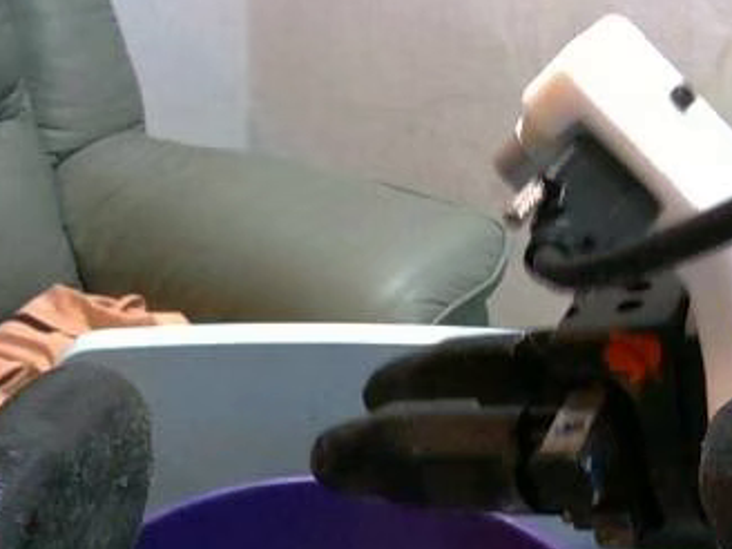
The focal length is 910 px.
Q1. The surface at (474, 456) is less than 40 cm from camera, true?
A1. Yes.

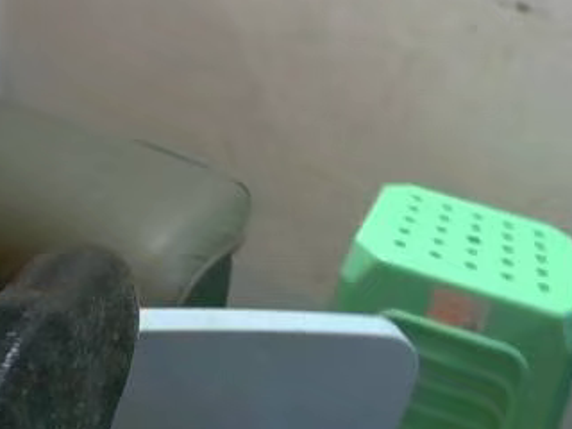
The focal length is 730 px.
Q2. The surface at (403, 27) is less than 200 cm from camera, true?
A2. Yes.

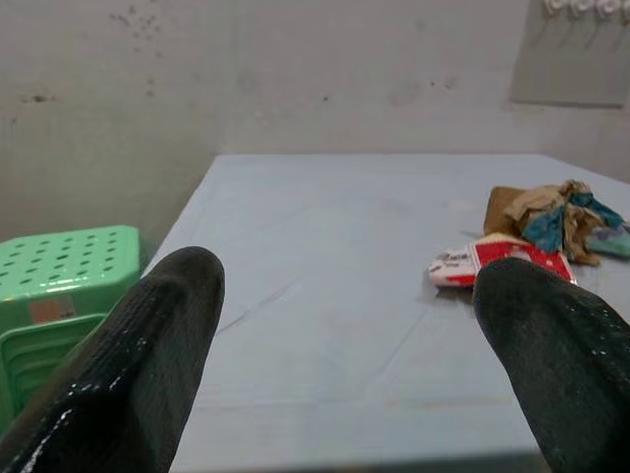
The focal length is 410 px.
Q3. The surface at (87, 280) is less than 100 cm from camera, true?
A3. Yes.

